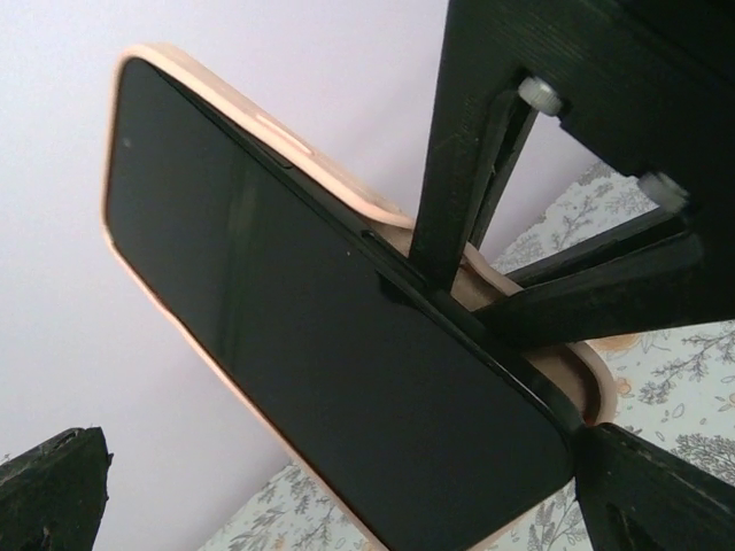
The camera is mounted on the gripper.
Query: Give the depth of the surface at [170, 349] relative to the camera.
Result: 409 millimetres
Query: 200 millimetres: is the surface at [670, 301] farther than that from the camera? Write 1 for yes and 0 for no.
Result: 0
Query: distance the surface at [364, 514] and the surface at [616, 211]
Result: 441 millimetres
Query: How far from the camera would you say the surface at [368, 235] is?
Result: 109 millimetres
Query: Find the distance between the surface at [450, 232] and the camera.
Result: 97 millimetres
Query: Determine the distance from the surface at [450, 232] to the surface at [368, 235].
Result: 20 millimetres
